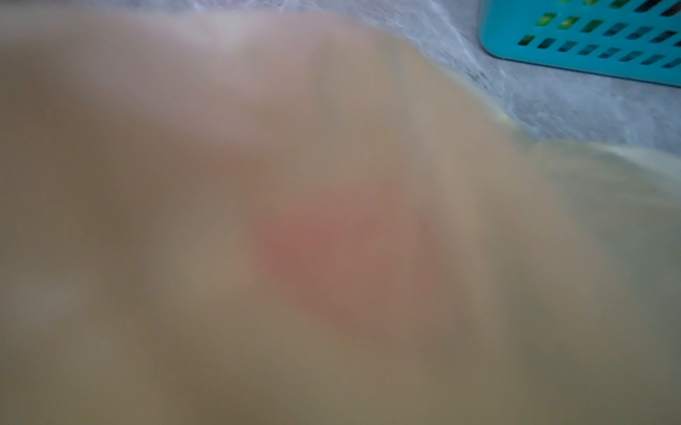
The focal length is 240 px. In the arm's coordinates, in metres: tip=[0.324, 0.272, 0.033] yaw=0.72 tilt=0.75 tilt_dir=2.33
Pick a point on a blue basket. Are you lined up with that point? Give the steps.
Blue basket: pixel (611, 37)
Spot straight below the gripper: (341, 336)
Offset right in the picture ≈ 0.134 m
Offset up in the picture ≈ 0.134 m
Picture right, in the arm's axes = (cos(yaw), sin(yaw)) = (cos(0.72), sin(0.72)) = (0.752, 0.659)
Picture up, in the arm's axes = (-sin(yaw), cos(yaw)) = (-0.659, 0.752)
Move = offset right × picture right + offset up × picture up = 0.134 × (0.752, 0.659) + 0.134 × (-0.659, 0.752) = (0.012, 0.189) m
Target = tip + move = (0.324, 0.272) + (0.012, 0.189) = (0.336, 0.461) m
Length of the move = √(0.012² + 0.189²) = 0.189 m
Lined up (within 0.02 m)? 0.189 ≥ 0.02, so no
